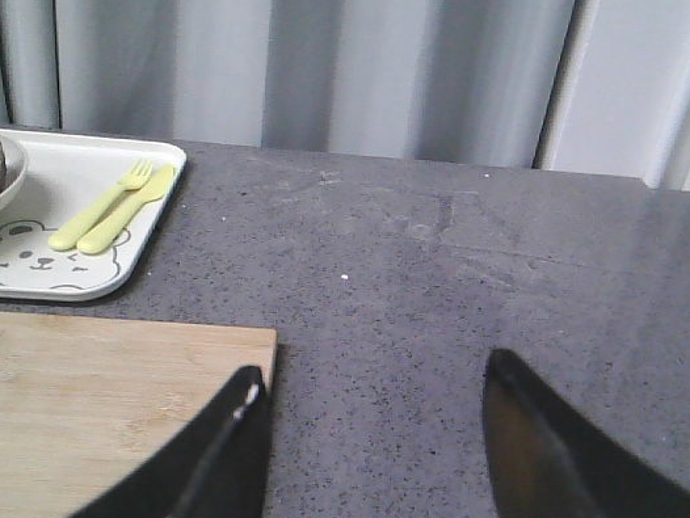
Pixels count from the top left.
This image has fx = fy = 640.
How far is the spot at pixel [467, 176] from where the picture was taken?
71.7 centimeters

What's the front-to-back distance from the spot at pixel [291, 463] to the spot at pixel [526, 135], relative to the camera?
36.0 centimeters

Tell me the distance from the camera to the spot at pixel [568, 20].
65.9 centimeters

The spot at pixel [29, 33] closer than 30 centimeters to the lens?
nope

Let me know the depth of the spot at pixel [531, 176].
73.1 centimeters

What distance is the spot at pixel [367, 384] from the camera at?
43.1 centimeters

